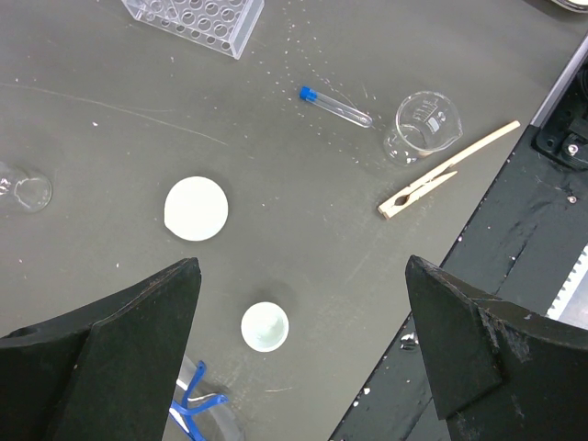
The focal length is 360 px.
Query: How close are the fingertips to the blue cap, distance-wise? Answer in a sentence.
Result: From the end effector fingertips to the blue cap it is 11 inches.
